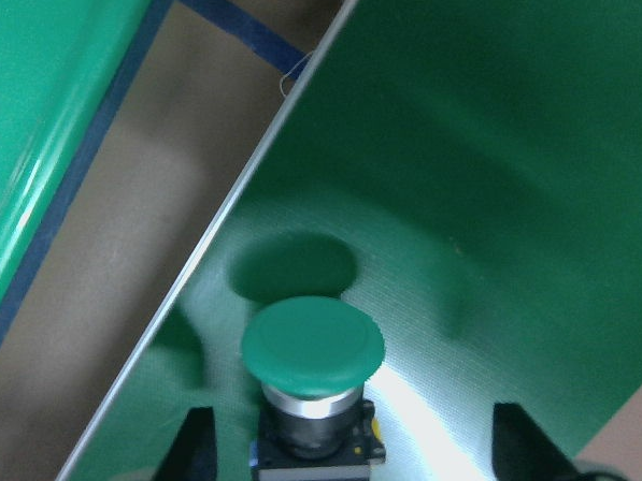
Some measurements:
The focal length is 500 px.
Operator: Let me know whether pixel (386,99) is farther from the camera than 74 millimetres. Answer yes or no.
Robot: yes
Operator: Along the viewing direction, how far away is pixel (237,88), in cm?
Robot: Depth: 19.2 centimetres.
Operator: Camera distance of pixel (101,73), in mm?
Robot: The camera is 161 millimetres from pixel (101,73).
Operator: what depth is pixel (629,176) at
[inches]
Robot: Close to 5.9 inches.
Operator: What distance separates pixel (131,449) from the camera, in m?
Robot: Somewhere near 0.162 metres.
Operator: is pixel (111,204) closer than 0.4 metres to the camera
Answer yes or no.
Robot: yes
